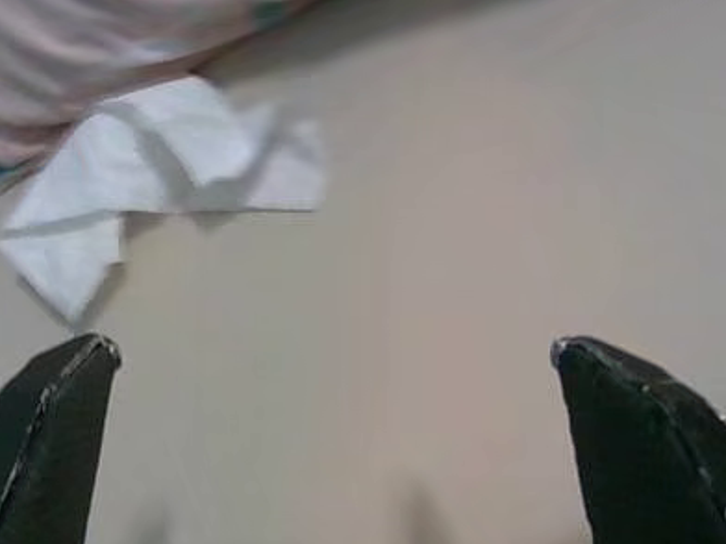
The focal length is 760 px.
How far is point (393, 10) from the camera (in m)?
0.280
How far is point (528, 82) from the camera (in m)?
0.245
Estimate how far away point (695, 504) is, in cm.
7.4
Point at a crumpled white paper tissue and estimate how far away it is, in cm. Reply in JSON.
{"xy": [162, 174], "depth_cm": 29.5}
